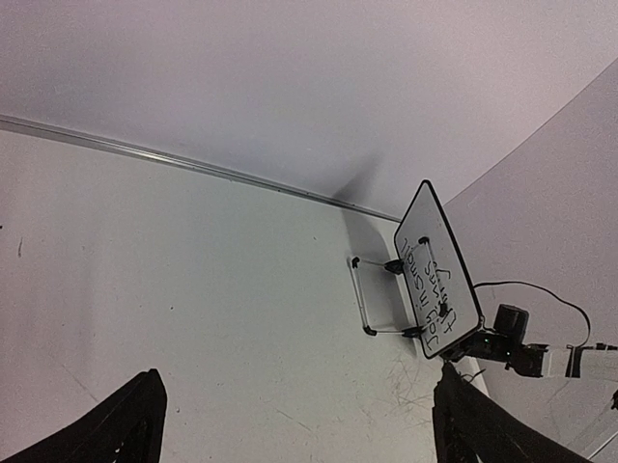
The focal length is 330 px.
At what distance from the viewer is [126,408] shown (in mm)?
74

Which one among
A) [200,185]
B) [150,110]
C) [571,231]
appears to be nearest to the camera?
[150,110]

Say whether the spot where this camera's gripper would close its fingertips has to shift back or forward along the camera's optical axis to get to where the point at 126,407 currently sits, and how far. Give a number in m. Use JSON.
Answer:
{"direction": "back", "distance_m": 0.021}

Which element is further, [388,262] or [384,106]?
[388,262]

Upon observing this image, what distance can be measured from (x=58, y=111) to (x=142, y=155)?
0.544 ft

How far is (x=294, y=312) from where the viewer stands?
1.614 feet

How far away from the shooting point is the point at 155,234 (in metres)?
0.423

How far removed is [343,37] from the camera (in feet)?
1.429

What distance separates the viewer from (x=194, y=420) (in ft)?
1.020

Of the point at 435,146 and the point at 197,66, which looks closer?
the point at 197,66

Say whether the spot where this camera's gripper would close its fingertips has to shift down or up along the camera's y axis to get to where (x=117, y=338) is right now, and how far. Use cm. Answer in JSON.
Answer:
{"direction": "down", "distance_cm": 7.4}

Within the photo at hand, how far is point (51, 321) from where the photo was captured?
274 mm

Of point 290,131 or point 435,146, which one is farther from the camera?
point 435,146

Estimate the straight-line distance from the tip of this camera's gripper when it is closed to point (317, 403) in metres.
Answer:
0.379

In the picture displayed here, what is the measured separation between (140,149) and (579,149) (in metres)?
1.012

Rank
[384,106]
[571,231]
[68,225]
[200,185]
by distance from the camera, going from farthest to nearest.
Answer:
[571,231], [384,106], [200,185], [68,225]

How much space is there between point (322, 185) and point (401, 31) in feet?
1.238

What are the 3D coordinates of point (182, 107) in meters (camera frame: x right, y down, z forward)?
(-0.185, -0.186, 0.474)

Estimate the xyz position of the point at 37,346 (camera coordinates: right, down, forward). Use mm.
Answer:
(-273, 125, 249)

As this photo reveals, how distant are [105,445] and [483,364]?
3.063ft

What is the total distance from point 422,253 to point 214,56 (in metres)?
0.497

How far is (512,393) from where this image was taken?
26.24 inches

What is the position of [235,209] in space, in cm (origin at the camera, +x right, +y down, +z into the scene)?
(-10.9, -2.7, 54.2)

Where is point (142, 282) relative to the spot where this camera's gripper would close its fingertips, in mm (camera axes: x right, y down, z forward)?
(-196, 18, 278)

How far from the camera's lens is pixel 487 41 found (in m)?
0.473

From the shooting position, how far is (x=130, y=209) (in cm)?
41.7

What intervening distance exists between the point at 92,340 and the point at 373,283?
52.2 centimetres
